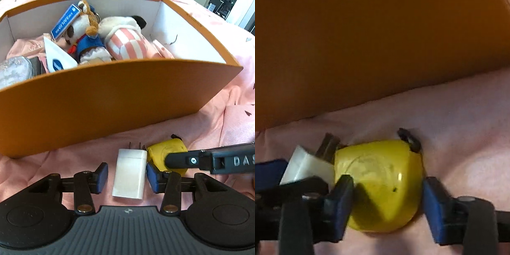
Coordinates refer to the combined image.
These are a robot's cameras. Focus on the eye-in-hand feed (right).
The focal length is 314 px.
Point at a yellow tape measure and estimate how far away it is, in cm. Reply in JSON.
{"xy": [379, 187], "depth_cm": 13.7}
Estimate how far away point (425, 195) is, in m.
0.126
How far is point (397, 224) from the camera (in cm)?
13.5
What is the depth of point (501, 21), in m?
0.113
